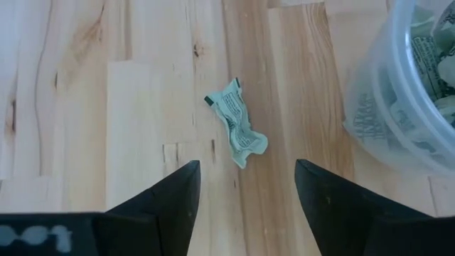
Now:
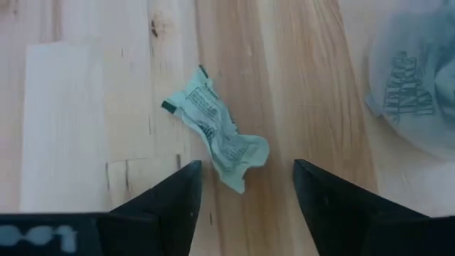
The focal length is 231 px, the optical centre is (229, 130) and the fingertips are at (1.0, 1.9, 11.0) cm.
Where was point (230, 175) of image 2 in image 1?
[238, 156]
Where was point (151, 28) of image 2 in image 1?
[194, 50]
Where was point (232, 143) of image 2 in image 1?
[245, 135]
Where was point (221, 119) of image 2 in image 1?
[241, 117]
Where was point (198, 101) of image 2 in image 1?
[229, 102]
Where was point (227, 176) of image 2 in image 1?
[236, 156]
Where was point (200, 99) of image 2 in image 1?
[230, 100]
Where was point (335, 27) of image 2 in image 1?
[327, 49]
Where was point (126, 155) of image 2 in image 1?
[176, 139]
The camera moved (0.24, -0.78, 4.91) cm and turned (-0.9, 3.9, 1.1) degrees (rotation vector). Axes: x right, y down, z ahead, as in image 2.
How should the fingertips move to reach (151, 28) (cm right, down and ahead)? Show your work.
In image 1: (194, 50)
Lens distortion: small
With the camera's turn undone = (194, 50) rotated by (0.9, -3.9, -1.1) degrees = (176, 46)
Parallax in x = 176 - 151 = 25 px
Pixels from centre = 176 - 229 = -53 px
Depth = (focal length * move right - pixels from centre * move ahead) / parallax = (231 * 0.24 - (-53) * 4.91) / 25 = (55.44 - (-260.23)) / 25 = 315.67 / 25 = 12.6 cm
Right of the camera = (x - centre x) * depth / focal length = (151 - 229) * 12.6 / 231 = -4.3 cm
Down from the camera = (y - centre y) * depth / focal length = (28 - 130) * 12.6 / 231 = -5.6 cm
Offset = (right, down, depth) - fingertips = (-4.3, -5.6, 12.6) - (1.0, 1.9, 11.0) = (-5.3, -7.5, 1.6) cm
Would closing now pinch that exact spot? no
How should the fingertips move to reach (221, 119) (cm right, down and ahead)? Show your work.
In image 1: (241, 117)
Lens distortion: small
With the camera's turn undone = (241, 117) rotated by (0.9, -3.9, -1.1) degrees = (225, 113)
Parallax in y = 113 - 119 = -6 px, too small to triangulate
Depth by eye ~ 11.1 cm
Right of the camera = (x - centre x) * depth / focal length = (221 - 229) * 11.1 / 231 = -0.4 cm
Down from the camera = (y - centre y) * depth / focal length = (119 - 130) * 11.1 / 231 = -0.5 cm
Offset = (right, down, depth) - fingertips = (-0.4, -0.5, 11.1) - (1.0, 1.9, 11.0) = (-1.4, -2.4, 0.1) cm
Would closing now pinch that exact spot? no
